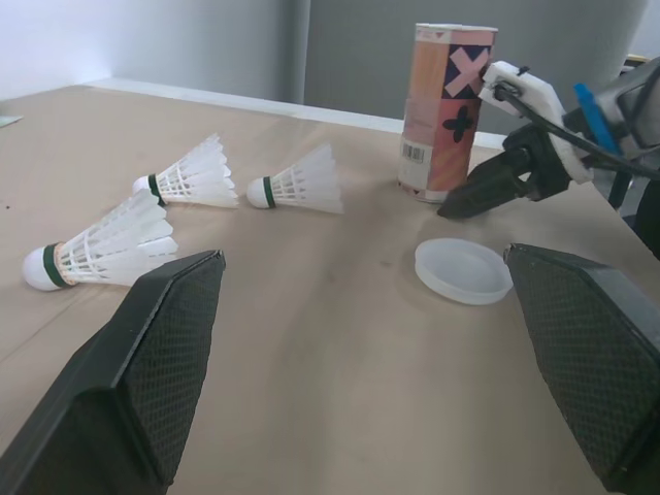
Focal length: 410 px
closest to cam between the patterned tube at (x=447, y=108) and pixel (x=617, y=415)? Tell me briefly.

Closer: pixel (x=617, y=415)

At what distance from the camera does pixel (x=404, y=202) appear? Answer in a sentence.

It's about 39.3 cm away.

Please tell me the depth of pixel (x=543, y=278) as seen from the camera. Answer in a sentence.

It's about 8.4 cm away.

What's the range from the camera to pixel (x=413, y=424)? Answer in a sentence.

It's roughly 18.8 cm from the lens.

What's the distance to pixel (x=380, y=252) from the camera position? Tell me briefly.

31.8 cm.

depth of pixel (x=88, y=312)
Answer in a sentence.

It's roughly 23.3 cm from the lens.

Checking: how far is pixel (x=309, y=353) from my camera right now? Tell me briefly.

About 22.1 cm.

